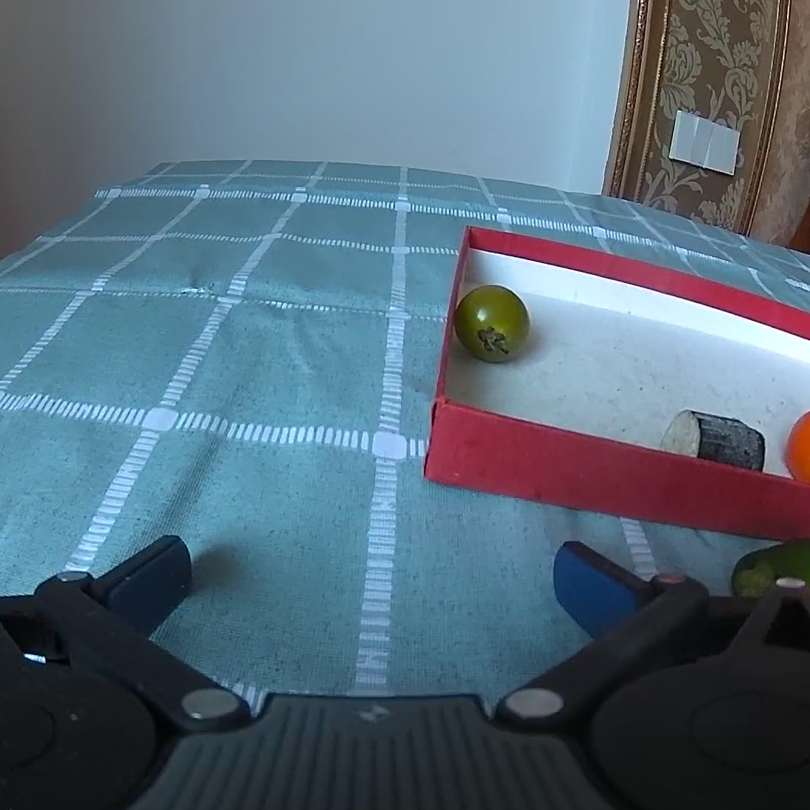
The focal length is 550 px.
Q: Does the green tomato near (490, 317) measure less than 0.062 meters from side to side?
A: Yes.
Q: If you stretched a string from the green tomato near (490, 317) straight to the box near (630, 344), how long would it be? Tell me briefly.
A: approx 0.10 meters
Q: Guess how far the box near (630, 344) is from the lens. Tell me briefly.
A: 0.28 meters.
